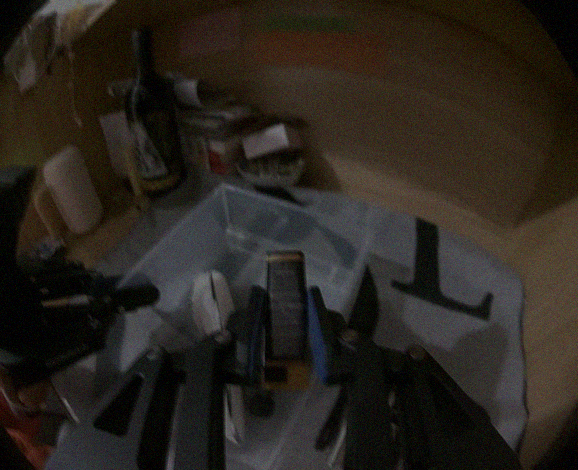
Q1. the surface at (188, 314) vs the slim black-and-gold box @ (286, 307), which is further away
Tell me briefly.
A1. The surface at (188, 314) is the farther one.

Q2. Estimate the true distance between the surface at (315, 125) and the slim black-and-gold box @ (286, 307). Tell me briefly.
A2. About 31.4 centimetres apart.

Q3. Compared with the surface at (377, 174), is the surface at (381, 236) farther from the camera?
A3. no

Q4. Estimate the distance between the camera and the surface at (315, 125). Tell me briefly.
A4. About 32.8 centimetres from the camera.

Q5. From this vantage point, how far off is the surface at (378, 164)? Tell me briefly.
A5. Roughly 32.3 centimetres from the viewpoint.

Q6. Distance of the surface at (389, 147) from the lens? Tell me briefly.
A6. Around 29.7 centimetres.

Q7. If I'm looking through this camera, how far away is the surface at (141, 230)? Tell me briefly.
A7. Estimated at 27.8 centimetres.

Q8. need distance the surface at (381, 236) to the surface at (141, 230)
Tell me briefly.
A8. That's roughly 34.0 centimetres.

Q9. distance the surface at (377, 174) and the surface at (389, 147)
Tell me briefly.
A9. Roughly 5.2 centimetres.

